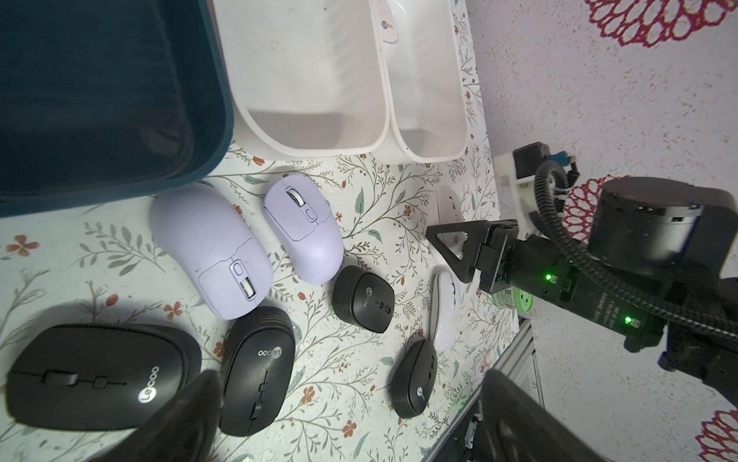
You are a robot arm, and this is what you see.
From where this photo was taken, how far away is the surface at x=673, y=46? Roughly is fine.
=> Estimated at 0.44 m.
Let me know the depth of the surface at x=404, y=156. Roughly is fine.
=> 0.32 m or so.
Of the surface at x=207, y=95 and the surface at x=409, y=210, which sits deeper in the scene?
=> The surface at x=409, y=210 is the more distant one.
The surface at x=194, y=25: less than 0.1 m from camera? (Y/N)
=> N
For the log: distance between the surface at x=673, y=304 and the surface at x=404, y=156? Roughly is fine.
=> Looks like 0.25 m.
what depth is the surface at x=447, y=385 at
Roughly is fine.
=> I'd say 0.45 m.
